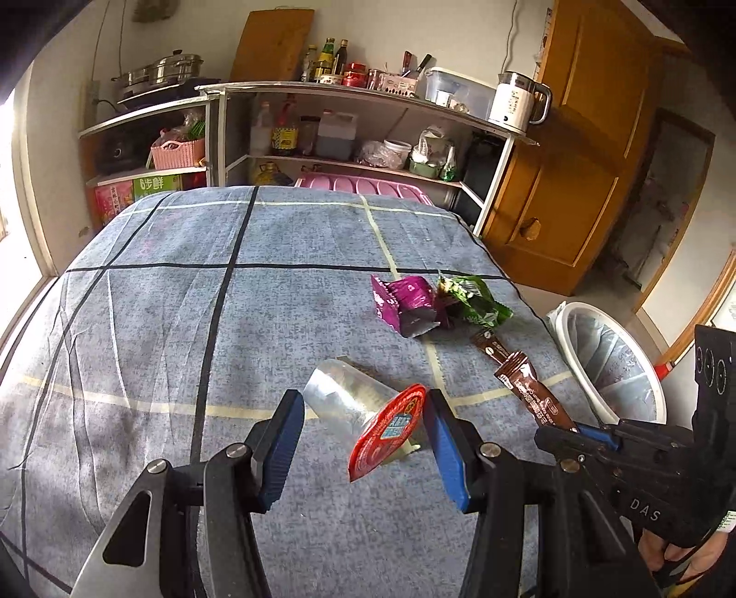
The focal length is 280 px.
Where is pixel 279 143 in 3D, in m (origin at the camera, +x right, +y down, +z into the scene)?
(-0.360, -0.756, 0.985)

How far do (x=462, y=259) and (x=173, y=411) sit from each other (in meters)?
0.342

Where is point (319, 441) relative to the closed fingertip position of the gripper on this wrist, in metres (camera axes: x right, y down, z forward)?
(-0.027, 0.037, 0.027)

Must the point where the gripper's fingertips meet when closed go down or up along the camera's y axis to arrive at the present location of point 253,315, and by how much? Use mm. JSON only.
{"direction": "up", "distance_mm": 40}

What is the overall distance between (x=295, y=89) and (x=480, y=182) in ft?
2.822

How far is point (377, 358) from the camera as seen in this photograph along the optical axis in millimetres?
211

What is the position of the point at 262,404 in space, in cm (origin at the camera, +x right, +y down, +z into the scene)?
(-6.5, 5.3, 16.8)

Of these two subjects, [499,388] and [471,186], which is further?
[471,186]

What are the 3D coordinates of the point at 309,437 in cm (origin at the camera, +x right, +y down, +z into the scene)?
(-3.3, 6.9, 15.8)

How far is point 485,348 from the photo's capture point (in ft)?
0.750

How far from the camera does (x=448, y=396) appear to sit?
19.7cm

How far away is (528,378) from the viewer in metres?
0.175

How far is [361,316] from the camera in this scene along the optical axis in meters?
0.236

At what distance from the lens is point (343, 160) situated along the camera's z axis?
1.076 meters

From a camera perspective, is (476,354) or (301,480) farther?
(476,354)

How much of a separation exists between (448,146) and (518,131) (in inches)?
15.41

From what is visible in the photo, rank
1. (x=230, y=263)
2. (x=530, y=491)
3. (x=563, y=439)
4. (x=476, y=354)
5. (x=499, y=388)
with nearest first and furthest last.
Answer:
(x=530, y=491) < (x=563, y=439) < (x=499, y=388) < (x=476, y=354) < (x=230, y=263)

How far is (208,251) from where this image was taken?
0.874ft

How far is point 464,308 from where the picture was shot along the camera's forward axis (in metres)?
0.224

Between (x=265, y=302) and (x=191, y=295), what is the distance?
72 mm

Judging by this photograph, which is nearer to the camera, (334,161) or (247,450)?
(247,450)

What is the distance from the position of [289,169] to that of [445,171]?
708mm

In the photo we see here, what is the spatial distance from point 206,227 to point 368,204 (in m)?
0.239

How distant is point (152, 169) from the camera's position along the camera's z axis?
728 mm

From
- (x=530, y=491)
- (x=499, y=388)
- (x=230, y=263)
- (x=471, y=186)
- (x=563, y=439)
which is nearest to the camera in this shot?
(x=530, y=491)

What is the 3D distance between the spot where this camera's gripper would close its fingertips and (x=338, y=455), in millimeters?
51

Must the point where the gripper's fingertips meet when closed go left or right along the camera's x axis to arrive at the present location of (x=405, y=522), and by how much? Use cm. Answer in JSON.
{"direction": "right", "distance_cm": 2.2}
